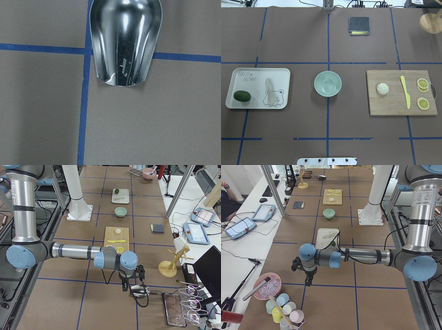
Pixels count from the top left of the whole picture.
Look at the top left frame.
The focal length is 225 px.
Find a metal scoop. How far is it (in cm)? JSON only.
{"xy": [125, 31], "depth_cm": 30.8}
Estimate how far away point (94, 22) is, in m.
0.31
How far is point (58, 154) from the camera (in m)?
0.35
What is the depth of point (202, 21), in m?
0.34
